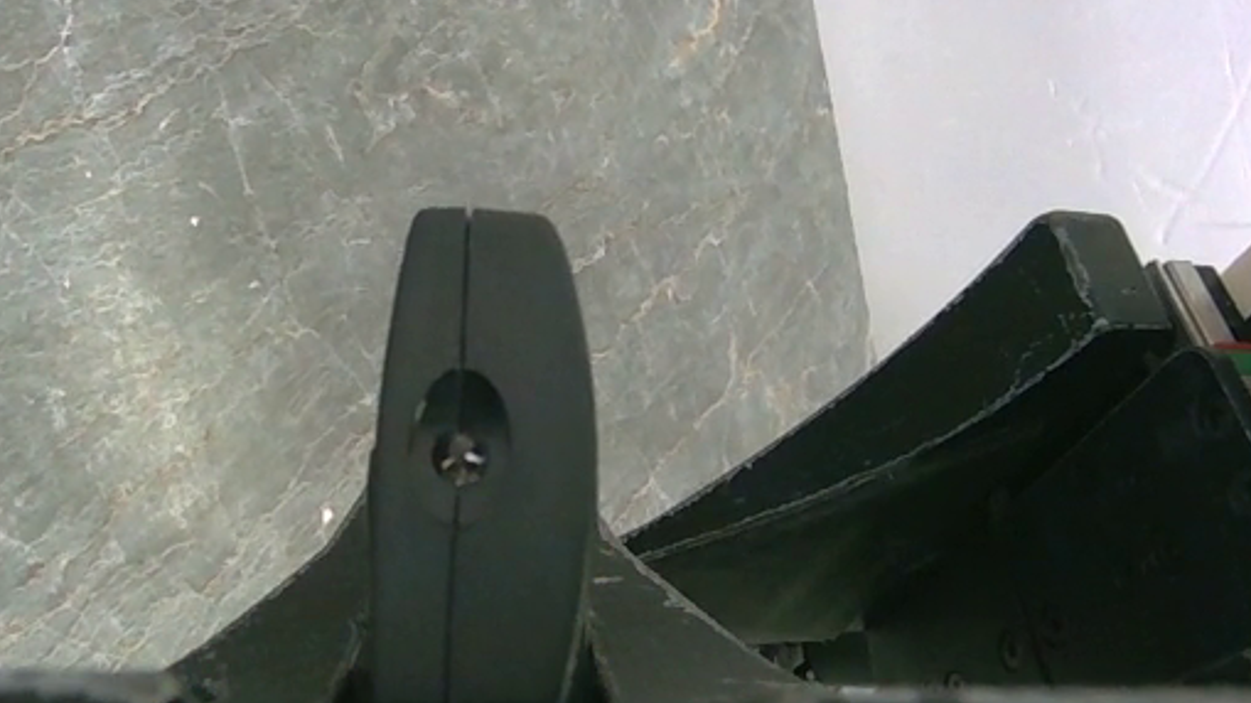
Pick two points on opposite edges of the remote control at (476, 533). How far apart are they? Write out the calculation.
Physical size ~ 1.3 cm
Endpoints: (370, 529), (589, 538)
Size in pixels = sqrt((589 - 370)**2 + (538 - 529)**2) = 219 px
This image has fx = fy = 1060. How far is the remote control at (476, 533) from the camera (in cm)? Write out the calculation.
Depth = focal length * physical size / size in pixels = 1060 * 1.3 / 219 = 6.3 cm
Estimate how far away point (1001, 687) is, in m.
0.16
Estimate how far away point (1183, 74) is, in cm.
68.6
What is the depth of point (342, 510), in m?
0.33
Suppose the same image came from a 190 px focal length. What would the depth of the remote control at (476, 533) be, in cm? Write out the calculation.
Depth = focal length * physical size / size in pixels = 190 * 1.3 / 219 = 1.1 cm
